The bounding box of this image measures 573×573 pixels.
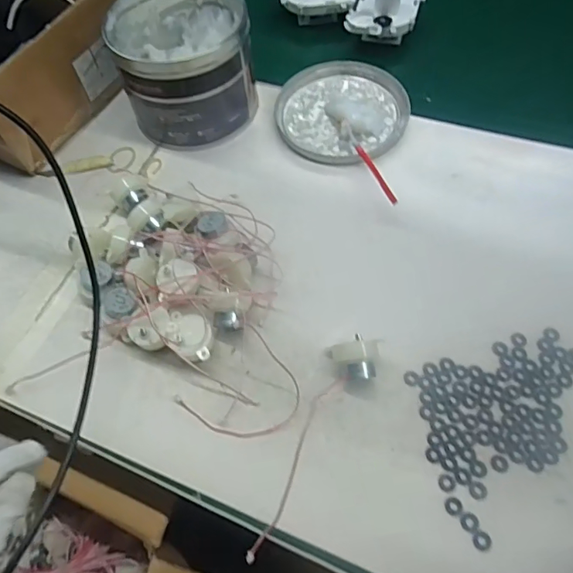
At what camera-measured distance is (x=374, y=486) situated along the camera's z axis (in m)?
0.323

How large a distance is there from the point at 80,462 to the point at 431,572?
0.883ft

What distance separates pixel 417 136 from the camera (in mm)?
451

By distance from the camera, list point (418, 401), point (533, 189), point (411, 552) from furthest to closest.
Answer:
point (533, 189), point (418, 401), point (411, 552)

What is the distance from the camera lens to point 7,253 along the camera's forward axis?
42.5 cm

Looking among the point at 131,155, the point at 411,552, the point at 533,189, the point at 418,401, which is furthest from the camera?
the point at 131,155

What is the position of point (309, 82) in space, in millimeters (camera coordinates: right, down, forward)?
(24, -215, 496)

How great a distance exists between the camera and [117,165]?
459mm

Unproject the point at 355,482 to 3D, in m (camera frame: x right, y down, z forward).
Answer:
(0.045, 0.127, 0.325)

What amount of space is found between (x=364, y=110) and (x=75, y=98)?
28.7cm

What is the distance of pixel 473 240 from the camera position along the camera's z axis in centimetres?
40.5

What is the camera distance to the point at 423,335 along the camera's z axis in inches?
14.41

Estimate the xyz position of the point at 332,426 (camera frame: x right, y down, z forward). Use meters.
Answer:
(0.031, 0.095, 0.338)

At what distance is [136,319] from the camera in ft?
1.177

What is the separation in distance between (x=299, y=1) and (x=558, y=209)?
13.83 inches

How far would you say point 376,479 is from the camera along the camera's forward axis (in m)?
0.325

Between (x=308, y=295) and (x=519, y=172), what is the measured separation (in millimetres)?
221

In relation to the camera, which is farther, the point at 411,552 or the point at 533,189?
the point at 533,189

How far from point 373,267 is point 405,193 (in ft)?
0.264

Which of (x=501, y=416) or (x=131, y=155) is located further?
(x=131, y=155)

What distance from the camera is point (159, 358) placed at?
1.204 feet

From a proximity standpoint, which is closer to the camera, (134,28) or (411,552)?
(411,552)

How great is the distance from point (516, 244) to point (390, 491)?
0.710ft
